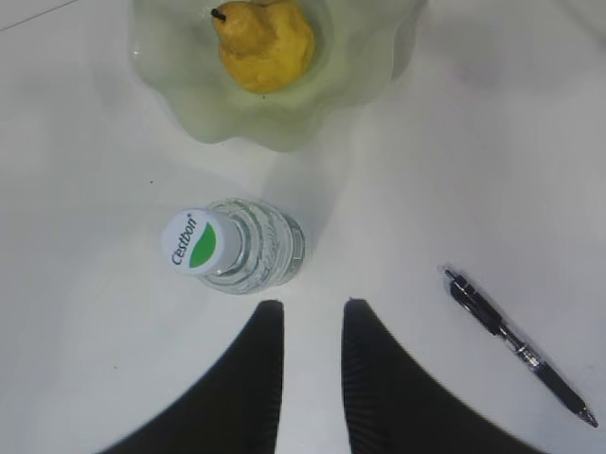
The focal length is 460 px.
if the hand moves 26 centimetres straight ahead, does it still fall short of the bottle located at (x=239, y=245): No.
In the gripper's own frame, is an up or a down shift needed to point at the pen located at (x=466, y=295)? To aim directly at the pen located at (x=466, y=295), the end effector must shift, in its own frame, down.
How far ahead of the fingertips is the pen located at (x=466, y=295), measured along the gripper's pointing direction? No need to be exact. About 20 centimetres.
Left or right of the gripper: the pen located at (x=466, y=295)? I'd say right.
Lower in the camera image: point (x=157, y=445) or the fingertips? Point (x=157, y=445) is lower in the camera image.
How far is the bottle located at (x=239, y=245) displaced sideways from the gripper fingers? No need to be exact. 3 centimetres left to line up with the bottle located at (x=239, y=245).
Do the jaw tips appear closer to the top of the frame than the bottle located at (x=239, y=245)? No.
